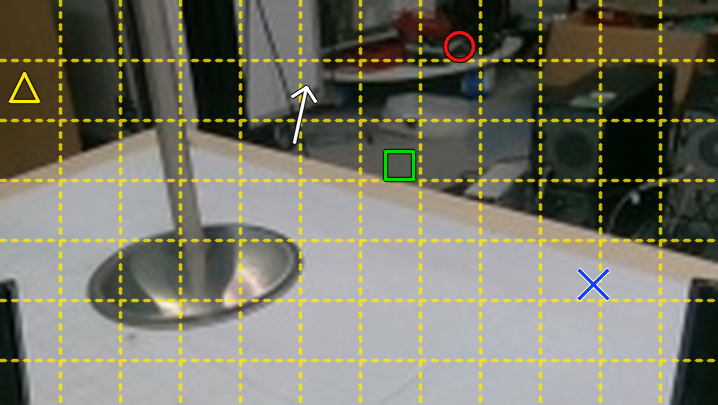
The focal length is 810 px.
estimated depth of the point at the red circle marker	3.2 meters.
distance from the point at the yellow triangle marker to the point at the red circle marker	1.7 meters.
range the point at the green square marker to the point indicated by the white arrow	0.6 meters.
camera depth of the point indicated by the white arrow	2.9 meters.
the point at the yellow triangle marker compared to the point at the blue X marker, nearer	The point at the blue X marker.
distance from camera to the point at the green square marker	2.6 meters.
